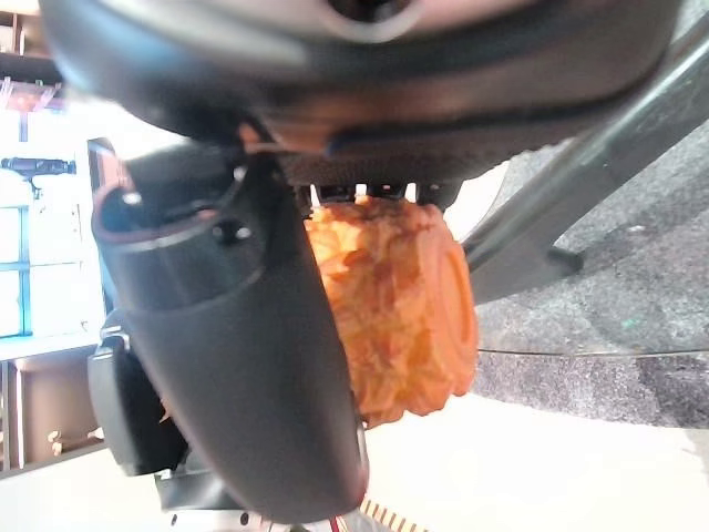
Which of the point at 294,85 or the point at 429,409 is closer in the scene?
the point at 294,85

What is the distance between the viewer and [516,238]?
315 mm

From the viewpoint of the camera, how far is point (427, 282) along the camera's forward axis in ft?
0.35

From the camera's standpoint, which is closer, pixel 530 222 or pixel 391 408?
pixel 391 408

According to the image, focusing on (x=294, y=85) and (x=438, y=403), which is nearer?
(x=294, y=85)

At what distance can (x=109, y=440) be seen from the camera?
16.4 centimetres

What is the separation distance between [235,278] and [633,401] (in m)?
0.68

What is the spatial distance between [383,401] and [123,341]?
13.7cm

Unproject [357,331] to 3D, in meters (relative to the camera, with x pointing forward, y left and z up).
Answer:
(0.104, -0.002, -0.017)

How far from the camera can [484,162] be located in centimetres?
6.7

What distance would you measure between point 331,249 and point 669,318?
0.58 meters

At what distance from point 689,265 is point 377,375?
0.56 meters

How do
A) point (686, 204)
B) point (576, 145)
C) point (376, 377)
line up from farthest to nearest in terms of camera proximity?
point (686, 204) → point (576, 145) → point (376, 377)

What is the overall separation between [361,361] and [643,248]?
0.57 meters

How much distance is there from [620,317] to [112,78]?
2.157 ft

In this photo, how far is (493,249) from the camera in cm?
33.7

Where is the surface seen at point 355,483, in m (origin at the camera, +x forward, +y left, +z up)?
(0.080, -0.001, -0.050)

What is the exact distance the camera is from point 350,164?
0.06 metres

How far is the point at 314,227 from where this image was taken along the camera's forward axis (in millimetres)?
114

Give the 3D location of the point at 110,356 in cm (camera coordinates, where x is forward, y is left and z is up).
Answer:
(16.0, 11.5, -3.8)

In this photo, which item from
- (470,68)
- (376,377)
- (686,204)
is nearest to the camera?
(470,68)

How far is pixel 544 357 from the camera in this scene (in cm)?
62.6

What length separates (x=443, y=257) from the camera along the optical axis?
120 mm
